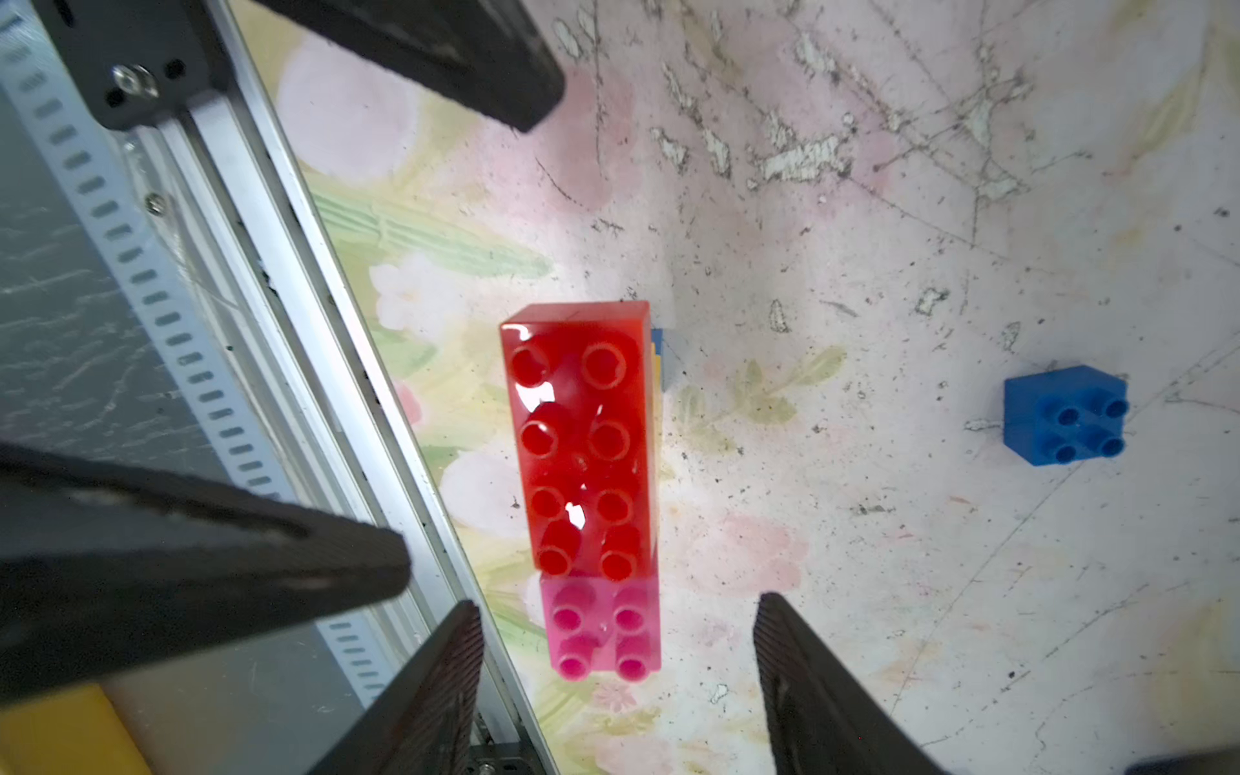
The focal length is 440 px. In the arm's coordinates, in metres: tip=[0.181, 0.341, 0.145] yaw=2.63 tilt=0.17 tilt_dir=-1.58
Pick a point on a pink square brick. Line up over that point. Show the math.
Pink square brick: pixel (599, 630)
Spot straight below the gripper: (621, 580)
Offset right in the picture ~ -0.005 m
Offset up in the picture ~ -0.017 m
Picture right, in the arm's axes = (cos(yaw), sin(yaw)) = (cos(2.63), sin(2.63)) = (-0.872, 0.490)
Picture up, in the arm's axes = (-sin(yaw), cos(yaw)) = (-0.490, -0.872)
Move = offset right * picture right + offset up * picture up = -0.005 * (-0.872, 0.490) + (-0.017) * (-0.490, -0.872) = (0.013, 0.012) m
Target = tip + move = (0.181, 0.341) + (0.013, 0.012) = (0.194, 0.353) m
Distance to move = sqrt(0.013**2 + 0.012**2) = 0.018 m
Already lined up (within 0.02 m)? 0.018 < 0.02, so yes
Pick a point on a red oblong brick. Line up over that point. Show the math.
Red oblong brick: pixel (579, 436)
Spot straight below the gripper: (621, 580)
Offset right in the picture ~ -0.010 m
Offset up in the picture ~ 0.036 m
Picture right, in the arm's axes = (cos(yaw), sin(yaw)) = (cos(2.63), sin(2.63)) = (-0.872, 0.490)
Picture up, in the arm's axes = (-sin(yaw), cos(yaw)) = (-0.490, -0.872)
Move = offset right * picture right + offset up * picture up = -0.010 * (-0.872, 0.490) + 0.036 * (-0.490, -0.872) = (-0.009, -0.036) m
Target = tip + move = (0.181, 0.341) + (-0.009, -0.036) = (0.172, 0.305) m
Distance to move = sqrt((-0.009)**2 + (-0.036)**2) = 0.037 m
Already lined up (within 0.02 m)? 0.037 >= 0.02, so no
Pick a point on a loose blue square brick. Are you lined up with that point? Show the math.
Loose blue square brick: pixel (1062, 416)
Spot straight below the gripper: (621, 580)
Offset right in the picture ~ 0.176 m
Offset up in the picture ~ 0.009 m
Picture right, in the arm's axes = (cos(yaw), sin(yaw)) = (cos(2.63), sin(2.63)) = (-0.872, 0.490)
Picture up, in the arm's axes = (-sin(yaw), cos(yaw)) = (-0.490, -0.872)
Move = offset right * picture right + offset up * picture up = 0.176 * (-0.872, 0.490) + 0.009 * (-0.490, -0.872) = (-0.158, 0.078) m
Target = tip + move = (0.181, 0.341) + (-0.158, 0.078) = (0.023, 0.419) m
Distance to move = sqrt((-0.158)**2 + 0.078**2) = 0.176 m
Lined up (within 0.02 m)? 0.176 >= 0.02, so no
